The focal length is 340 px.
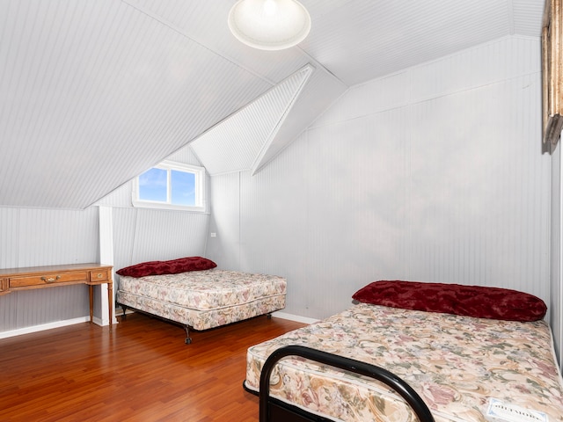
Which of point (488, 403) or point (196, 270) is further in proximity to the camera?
point (196, 270)

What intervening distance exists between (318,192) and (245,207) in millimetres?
1321

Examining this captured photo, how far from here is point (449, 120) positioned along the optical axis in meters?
3.37

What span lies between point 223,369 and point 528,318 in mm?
2395

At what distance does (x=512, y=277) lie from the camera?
2975 mm

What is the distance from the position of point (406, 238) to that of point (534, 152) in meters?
1.33

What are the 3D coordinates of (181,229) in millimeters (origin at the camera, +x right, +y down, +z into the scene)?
(-1571, 298, 5363)

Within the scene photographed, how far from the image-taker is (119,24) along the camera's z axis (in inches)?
94.4

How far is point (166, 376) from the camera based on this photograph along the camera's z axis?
109 inches

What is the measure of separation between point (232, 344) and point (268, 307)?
763 mm

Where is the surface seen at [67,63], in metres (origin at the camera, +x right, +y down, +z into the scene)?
(-1.57, -1.08, 2.50)

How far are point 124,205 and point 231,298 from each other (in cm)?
212

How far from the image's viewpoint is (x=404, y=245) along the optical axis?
11.8ft

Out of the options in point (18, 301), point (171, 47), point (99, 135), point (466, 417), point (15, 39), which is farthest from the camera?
point (18, 301)

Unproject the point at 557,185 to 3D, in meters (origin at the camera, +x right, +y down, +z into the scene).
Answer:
(1.76, -0.16, 2.18)

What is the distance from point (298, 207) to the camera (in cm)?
450

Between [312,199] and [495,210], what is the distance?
6.60ft

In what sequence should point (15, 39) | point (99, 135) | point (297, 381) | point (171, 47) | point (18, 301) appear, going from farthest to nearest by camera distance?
point (18, 301)
point (99, 135)
point (171, 47)
point (15, 39)
point (297, 381)

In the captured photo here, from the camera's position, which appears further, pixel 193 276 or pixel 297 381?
pixel 193 276

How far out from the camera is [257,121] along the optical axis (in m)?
4.51

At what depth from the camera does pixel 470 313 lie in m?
2.66

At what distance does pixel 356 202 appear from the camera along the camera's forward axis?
3.96 m

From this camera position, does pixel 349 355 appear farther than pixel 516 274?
No
